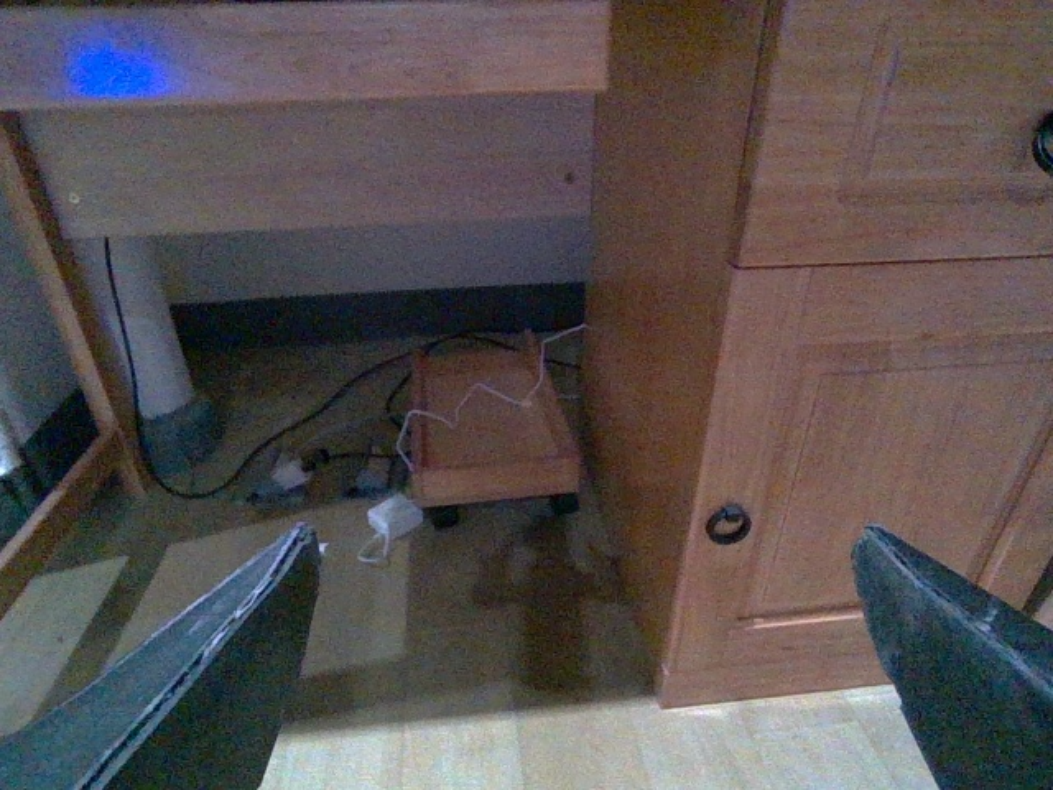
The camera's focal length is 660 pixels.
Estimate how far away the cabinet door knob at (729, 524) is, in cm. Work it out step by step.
Real size ≈ 4.0 cm
Edge pixels: (709, 538), (746, 513)
Size in pixels = √((746 − 709)² + (538 − 513)²) = 45 px
Depth = focal length × real size / size in pixels = 660 × 4.0 / 45 = 58.7 cm
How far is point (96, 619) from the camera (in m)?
0.889
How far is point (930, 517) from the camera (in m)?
0.622
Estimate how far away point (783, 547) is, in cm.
62.1
